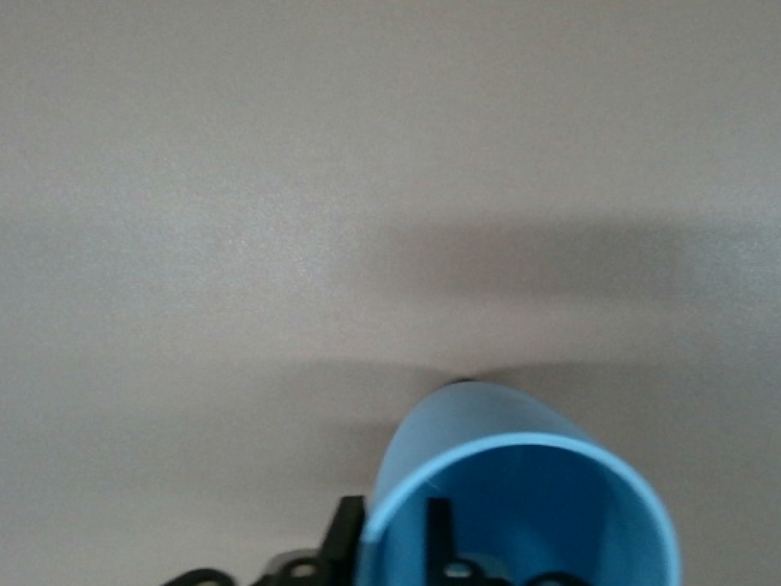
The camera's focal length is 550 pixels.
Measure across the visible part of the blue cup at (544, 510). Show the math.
True size ~ 6.9 cm
Opposite edges: (362, 542), (653, 491)
Size in the image = sqrt((653 - 362)**2 + (542 - 491)**2) = 295 px
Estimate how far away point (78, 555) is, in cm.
23.7
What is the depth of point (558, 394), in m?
0.22
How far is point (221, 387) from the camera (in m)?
0.22
